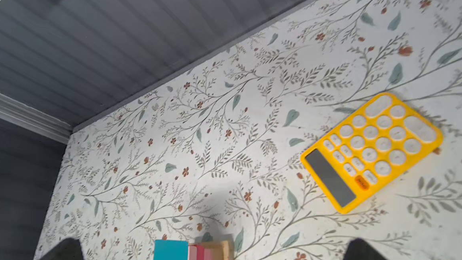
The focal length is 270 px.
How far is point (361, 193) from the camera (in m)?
0.307
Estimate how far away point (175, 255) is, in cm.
32.2
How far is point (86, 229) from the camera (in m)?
0.609
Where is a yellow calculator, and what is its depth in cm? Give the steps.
Pixel: (385, 138)
Endpoints: (320, 186), (417, 113)
Size in pixels = √((417 - 320)² + (186 - 113)²) = 121 px
Actual size ≈ 13.9 cm
Distance = focal length × actual size / size in pixels = 270 × 13.9 / 121 = 31.0 cm
